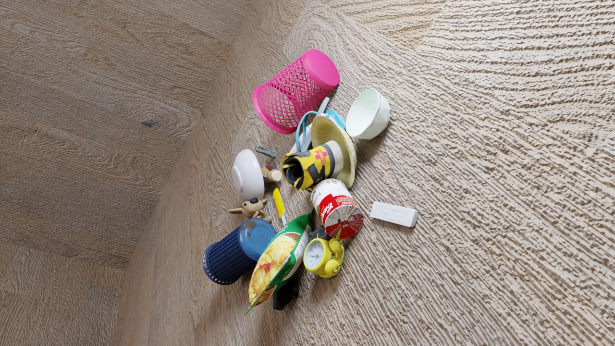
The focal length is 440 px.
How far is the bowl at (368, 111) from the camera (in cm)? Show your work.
Edges: (368, 88), (368, 139)
Physical size across the line of sight: about 11.5 cm
Size in pixels = 139 - 88 = 51 px
Distance from the camera = focal length * physical size / size in pixels = 440 * 11.5 / 51 = 99.2 cm
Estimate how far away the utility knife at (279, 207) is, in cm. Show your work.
Edges: (274, 188), (285, 226)
Physical size across the line of sight: about 11.8 cm
Size in pixels = sqrt((285 - 274)^2 + (226 - 188)^2) = 40 px
Distance from the camera = focal length * physical size / size in pixels = 440 * 11.8 / 40 = 129.8 cm
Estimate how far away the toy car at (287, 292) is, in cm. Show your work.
Edges: (273, 307), (299, 282)
Physical size across the line of sight: about 9.0 cm
Size in pixels = sqrt((299 - 273)^2 + (307 - 282)^2) = 36 px
Distance from the camera = focal length * physical size / size in pixels = 440 * 9.0 / 36 = 110.0 cm
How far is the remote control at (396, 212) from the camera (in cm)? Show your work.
Edges: (371, 208), (416, 219)
Physical size across the line of sight: about 9.0 cm
Size in pixels = sqrt((416 - 371)^2 + (219 - 208)^2) = 46 px
Distance from the camera = focal length * physical size / size in pixels = 440 * 9.0 / 46 = 86.1 cm
